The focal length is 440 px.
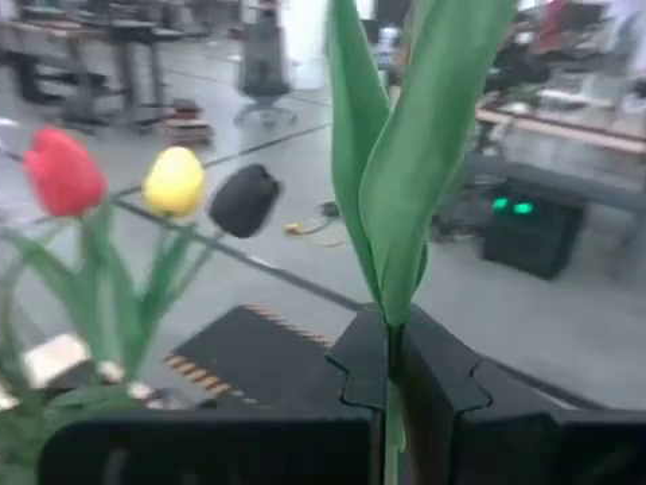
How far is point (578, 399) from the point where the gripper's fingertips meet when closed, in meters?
2.067

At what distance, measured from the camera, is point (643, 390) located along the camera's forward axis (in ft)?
5.985

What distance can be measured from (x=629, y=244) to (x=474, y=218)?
3.161 feet

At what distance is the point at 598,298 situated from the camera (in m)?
2.390

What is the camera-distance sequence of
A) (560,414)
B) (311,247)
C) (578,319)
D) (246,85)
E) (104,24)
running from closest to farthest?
(560,414) → (578,319) → (311,247) → (104,24) → (246,85)

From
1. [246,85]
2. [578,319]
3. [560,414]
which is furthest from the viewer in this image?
[246,85]

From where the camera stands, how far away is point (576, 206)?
235.0 centimetres

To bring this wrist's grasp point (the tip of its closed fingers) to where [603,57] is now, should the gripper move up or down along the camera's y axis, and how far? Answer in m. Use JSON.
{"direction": "up", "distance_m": 1.260}

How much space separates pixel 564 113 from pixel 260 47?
3.324 metres

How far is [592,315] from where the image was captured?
2257 mm

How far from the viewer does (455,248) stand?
9.188ft

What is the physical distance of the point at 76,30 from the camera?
410.7 centimetres

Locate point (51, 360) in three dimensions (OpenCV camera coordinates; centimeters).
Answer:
(-41.7, 18.2, 69.1)

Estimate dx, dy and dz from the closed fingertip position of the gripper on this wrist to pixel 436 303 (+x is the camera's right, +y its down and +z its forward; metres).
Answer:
(0.588, 0.305, 2.177)

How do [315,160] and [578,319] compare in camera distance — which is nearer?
[578,319]

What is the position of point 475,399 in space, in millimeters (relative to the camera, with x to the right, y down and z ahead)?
(22, 22, 60)

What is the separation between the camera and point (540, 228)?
248.6 centimetres

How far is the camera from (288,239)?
2787 millimetres

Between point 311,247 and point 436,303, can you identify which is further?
point 311,247

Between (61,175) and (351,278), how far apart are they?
7.377 ft

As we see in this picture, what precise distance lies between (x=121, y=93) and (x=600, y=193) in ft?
13.805

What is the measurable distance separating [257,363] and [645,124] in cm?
251.6

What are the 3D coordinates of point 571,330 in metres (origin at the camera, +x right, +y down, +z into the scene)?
(1.263, 0.448, 2.141)

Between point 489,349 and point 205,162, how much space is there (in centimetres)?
278.0

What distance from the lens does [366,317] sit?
0.097m

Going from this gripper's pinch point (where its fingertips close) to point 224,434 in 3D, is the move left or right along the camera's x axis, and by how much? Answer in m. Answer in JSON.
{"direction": "left", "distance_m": 0.025}

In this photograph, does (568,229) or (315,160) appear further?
(315,160)
